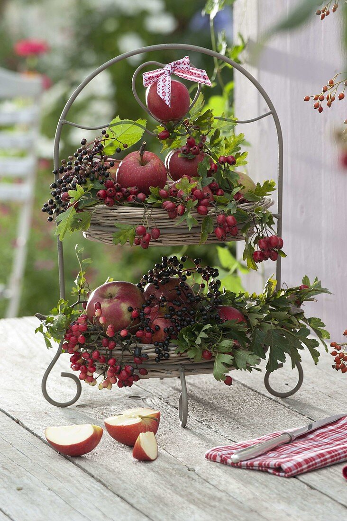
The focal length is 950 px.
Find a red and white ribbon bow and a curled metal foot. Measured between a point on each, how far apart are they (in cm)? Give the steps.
Red and white ribbon bow: pixel (177, 71), depth ~ 137.2 cm
Curled metal foot: pixel (63, 375), depth ~ 142.1 cm
Gap in the image plane ~ 47.7 cm
Depth gap = 142.1 - 137.2 = 4.9 cm
Straight-line distance = sqrt(gap in the image plane**2 + depth gap**2) = sqrt(47.7**2 + 4.9**2) = 48.0 cm
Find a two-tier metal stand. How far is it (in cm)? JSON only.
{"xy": [276, 215], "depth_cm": 138.6}
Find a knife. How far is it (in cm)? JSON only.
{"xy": [280, 439], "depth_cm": 119.9}
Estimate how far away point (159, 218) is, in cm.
128.7
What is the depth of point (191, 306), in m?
1.359
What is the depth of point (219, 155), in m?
1.361
